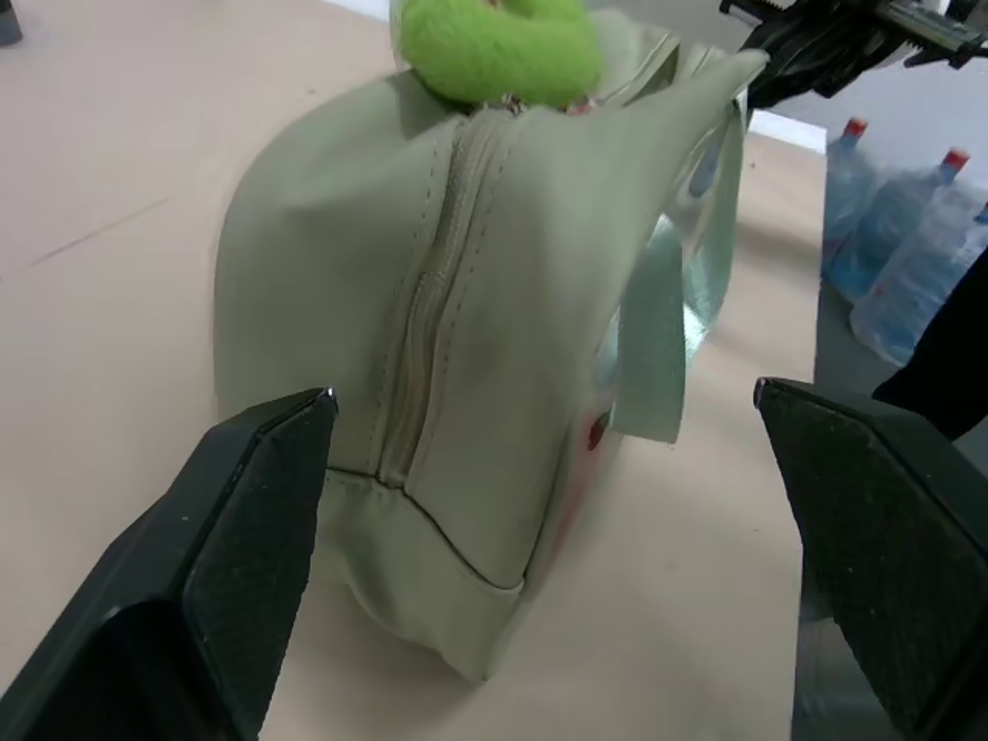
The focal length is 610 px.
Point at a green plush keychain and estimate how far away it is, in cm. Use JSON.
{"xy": [474, 50], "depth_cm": 12.5}
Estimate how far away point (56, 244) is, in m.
0.312
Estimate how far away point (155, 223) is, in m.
0.338
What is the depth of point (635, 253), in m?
0.097
